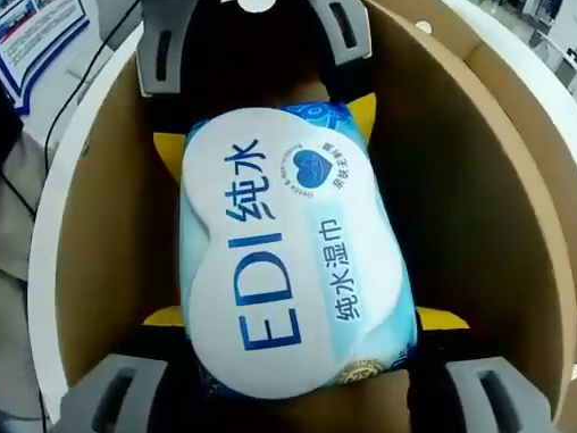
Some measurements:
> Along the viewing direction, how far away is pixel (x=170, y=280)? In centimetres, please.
12.9 cm.
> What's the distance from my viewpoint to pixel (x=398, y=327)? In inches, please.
2.8 in.
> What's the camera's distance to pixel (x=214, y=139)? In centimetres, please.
9.1 cm.
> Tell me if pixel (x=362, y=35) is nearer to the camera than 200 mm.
Yes.
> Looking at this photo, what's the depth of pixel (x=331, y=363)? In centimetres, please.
6.3 cm.
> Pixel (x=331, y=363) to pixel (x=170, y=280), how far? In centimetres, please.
10.6 cm.
